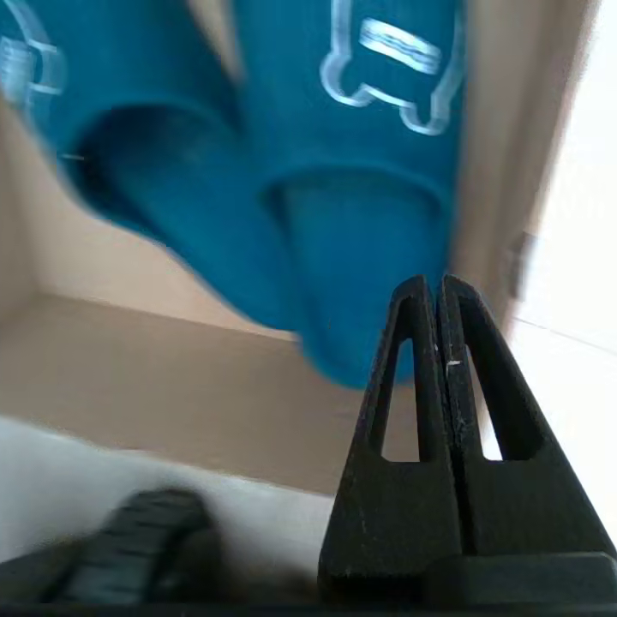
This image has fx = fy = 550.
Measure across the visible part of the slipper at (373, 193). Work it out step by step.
Physical size: about 9.9 cm
Edges: (266, 193), (454, 193)
Size in pixels = 454 - 266 = 188 px
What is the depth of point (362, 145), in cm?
26.1
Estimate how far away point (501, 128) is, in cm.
29.8
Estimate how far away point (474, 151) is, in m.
0.307
